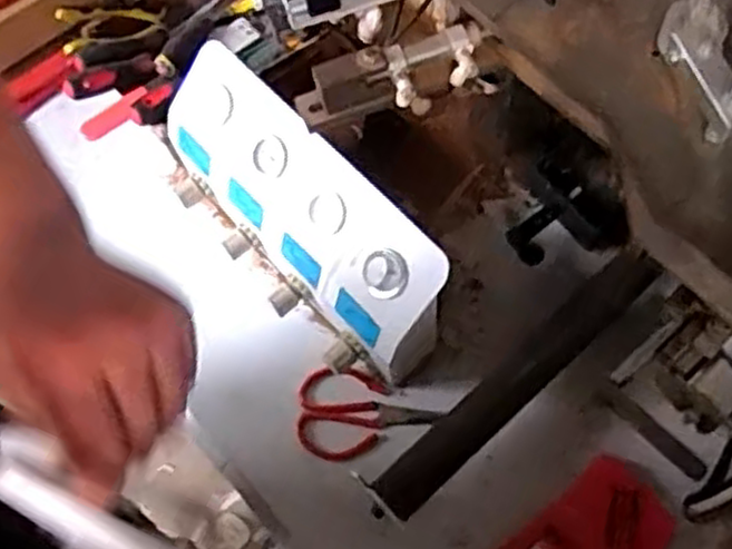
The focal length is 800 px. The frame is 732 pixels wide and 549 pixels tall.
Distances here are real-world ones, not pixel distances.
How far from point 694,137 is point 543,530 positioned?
16.50 inches

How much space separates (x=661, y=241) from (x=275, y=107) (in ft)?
1.373

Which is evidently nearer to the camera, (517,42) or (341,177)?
(517,42)

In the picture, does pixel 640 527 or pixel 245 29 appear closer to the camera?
pixel 640 527

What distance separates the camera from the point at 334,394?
87.2 centimetres

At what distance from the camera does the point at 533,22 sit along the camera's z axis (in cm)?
64.5

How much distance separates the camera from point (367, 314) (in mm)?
790

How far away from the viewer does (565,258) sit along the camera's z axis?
89.8 centimetres

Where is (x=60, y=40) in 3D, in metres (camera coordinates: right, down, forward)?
(-0.368, -0.283, 0.984)

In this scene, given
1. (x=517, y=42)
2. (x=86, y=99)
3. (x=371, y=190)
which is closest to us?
(x=517, y=42)

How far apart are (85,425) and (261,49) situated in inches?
28.62

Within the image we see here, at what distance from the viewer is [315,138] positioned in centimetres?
79.7

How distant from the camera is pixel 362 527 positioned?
81.2 cm

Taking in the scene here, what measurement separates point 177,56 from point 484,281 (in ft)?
1.578

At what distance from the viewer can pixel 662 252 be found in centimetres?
59.3

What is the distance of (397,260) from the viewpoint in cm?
76.2

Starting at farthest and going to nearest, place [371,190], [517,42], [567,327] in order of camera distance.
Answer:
[567,327] > [371,190] > [517,42]

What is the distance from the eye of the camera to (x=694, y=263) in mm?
570

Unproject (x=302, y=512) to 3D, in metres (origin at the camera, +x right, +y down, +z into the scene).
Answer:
(-0.063, 0.239, 0.820)

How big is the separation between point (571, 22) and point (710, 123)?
14.2 centimetres

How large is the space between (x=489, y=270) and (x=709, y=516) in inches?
13.37

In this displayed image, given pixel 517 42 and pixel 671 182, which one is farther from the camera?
pixel 517 42

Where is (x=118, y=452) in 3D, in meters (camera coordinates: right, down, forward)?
(-0.108, 0.078, 0.361)
